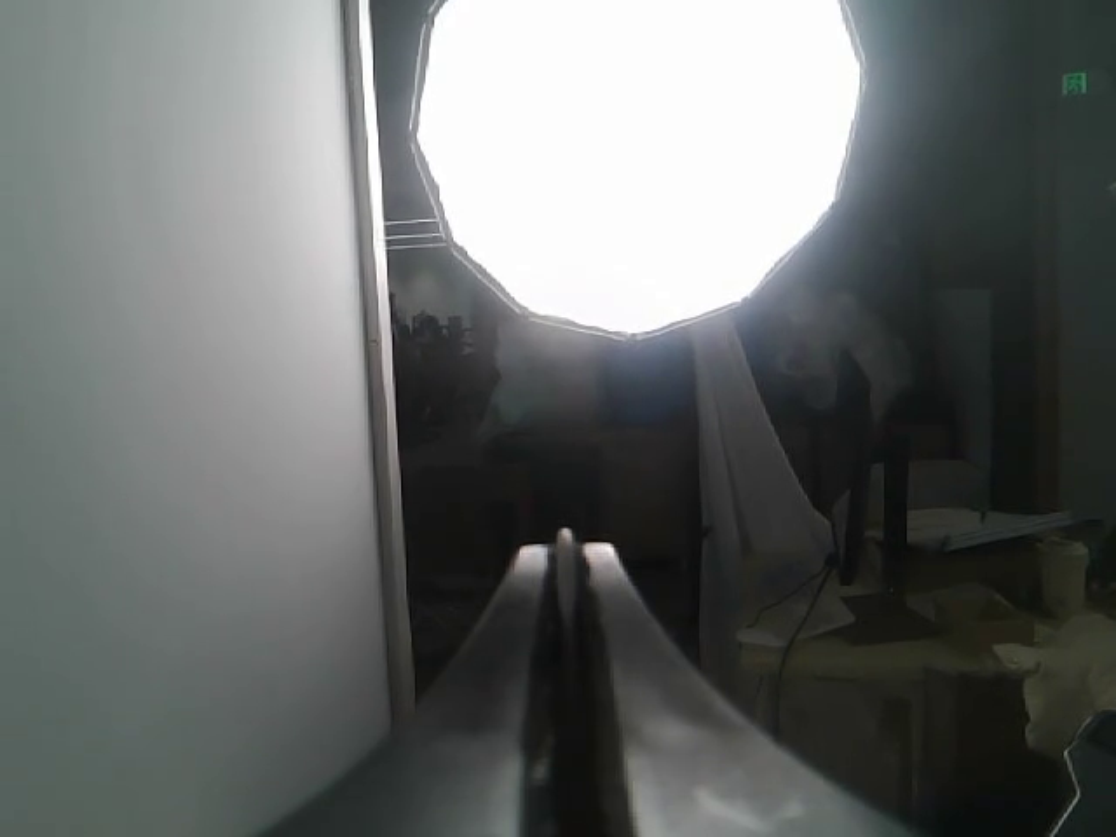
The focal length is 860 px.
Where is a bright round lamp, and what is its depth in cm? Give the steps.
Pixel: (637, 157)
Endpoints: (422, 167), (841, 167)
Apparent span = 841 − 422 = 419 px
Actual span ≈ 86.2 cm
Distance = focal length × actual span / apparent span = 860 × 86.2 / 419 = 176.9 cm
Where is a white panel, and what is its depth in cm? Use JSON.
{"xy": [175, 419], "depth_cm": 93.3}
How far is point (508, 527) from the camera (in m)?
3.127
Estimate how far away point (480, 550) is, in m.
3.176
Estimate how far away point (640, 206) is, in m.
1.791
